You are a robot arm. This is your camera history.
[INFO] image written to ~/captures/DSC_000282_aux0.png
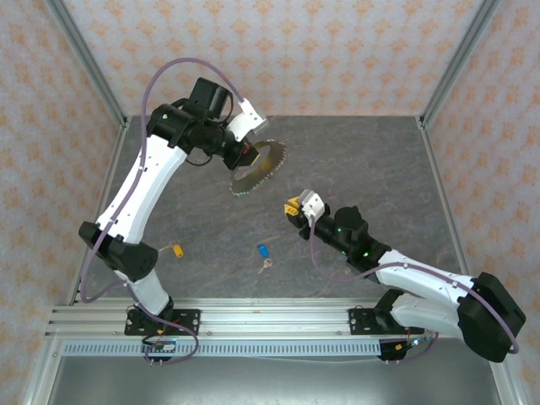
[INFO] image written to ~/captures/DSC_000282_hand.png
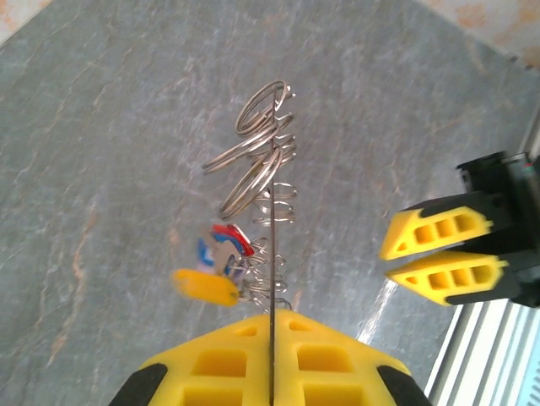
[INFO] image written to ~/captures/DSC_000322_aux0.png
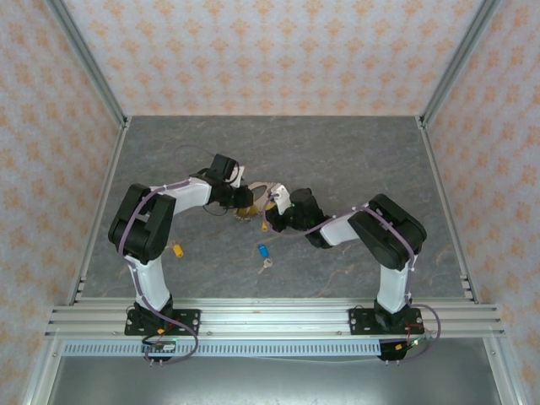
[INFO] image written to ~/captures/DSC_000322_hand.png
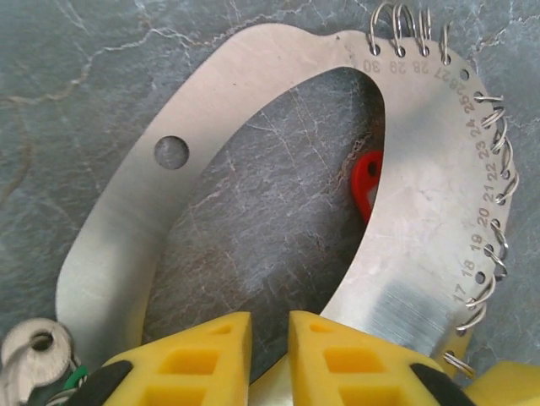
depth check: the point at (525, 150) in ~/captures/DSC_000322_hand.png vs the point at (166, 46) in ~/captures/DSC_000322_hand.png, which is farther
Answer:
the point at (525, 150) in ~/captures/DSC_000322_hand.png
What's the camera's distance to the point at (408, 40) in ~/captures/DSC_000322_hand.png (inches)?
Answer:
4.8 inches
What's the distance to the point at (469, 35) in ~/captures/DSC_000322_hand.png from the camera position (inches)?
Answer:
5.6 inches
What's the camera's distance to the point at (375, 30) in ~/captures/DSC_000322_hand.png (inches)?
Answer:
4.7 inches
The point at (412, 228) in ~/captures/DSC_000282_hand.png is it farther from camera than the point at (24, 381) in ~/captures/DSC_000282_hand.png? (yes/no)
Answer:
no
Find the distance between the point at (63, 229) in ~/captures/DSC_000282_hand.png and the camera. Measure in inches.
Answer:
15.4 inches
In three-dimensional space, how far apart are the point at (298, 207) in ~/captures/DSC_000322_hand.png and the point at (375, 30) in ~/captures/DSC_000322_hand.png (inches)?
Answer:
2.8 inches
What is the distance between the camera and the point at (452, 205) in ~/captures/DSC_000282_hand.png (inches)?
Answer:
7.8 inches
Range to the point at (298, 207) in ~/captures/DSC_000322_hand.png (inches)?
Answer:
4.4 inches
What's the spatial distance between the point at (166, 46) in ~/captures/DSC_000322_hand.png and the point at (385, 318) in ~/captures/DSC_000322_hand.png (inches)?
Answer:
3.9 inches
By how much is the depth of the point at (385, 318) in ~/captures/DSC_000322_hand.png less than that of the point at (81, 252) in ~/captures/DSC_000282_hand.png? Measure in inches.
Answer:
11.4 inches
